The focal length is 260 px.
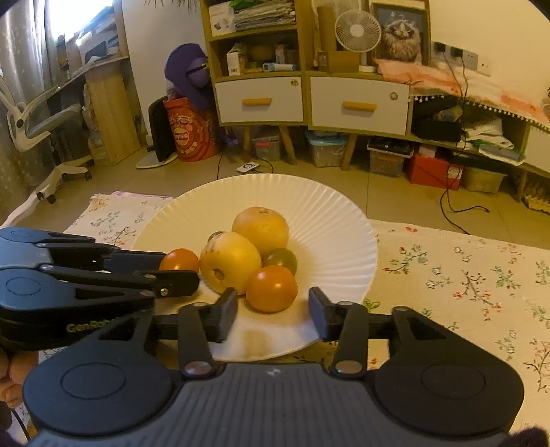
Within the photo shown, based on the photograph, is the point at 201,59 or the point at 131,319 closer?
the point at 131,319

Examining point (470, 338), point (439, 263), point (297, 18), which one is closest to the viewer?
point (470, 338)

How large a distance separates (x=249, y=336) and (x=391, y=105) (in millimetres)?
909

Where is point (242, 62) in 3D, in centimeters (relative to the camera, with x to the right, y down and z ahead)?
(-12.2, -70.0, 87.3)

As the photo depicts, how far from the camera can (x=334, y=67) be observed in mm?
747

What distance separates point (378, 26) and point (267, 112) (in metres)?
0.582

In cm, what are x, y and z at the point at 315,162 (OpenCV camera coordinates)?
(18.2, -30.5, 105.5)

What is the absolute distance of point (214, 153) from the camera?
1264 millimetres

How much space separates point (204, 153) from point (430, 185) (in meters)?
1.074

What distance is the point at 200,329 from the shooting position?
0.250 ft

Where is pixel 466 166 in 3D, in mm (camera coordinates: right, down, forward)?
(765, -264, 768)

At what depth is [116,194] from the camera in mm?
385

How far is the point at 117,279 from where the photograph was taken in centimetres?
10.6

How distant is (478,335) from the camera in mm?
146

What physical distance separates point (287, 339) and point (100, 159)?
1.873m

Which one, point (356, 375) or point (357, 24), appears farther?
point (357, 24)

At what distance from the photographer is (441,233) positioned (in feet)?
0.791

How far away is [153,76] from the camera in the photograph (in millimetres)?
1238

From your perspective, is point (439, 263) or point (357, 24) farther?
point (357, 24)

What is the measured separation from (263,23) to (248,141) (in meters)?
0.532

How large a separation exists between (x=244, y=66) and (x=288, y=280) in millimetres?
1026

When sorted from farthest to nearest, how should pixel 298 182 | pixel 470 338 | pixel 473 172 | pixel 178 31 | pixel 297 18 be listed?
pixel 178 31, pixel 473 172, pixel 297 18, pixel 298 182, pixel 470 338

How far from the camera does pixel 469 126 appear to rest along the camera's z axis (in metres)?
0.696
